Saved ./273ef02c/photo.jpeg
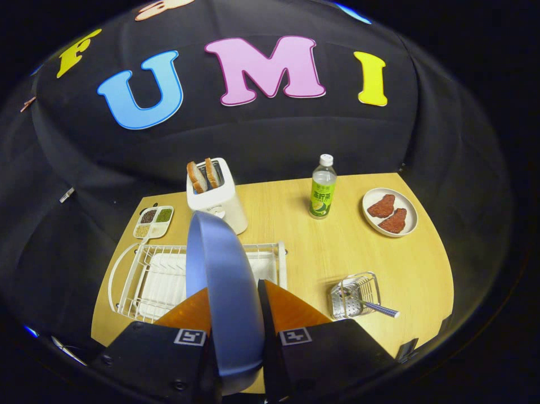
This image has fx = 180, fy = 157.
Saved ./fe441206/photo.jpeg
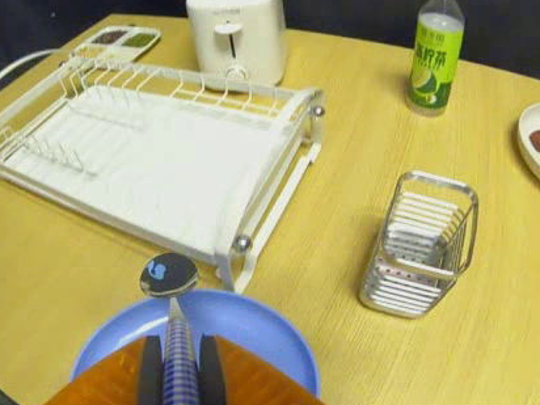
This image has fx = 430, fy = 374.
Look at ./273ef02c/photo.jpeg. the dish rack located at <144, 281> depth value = 0.373 meters
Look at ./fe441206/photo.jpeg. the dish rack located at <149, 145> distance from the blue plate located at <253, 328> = 0.297 meters
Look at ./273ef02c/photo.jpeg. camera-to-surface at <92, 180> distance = 0.541 meters
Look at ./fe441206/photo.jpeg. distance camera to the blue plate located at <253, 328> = 0.343 meters
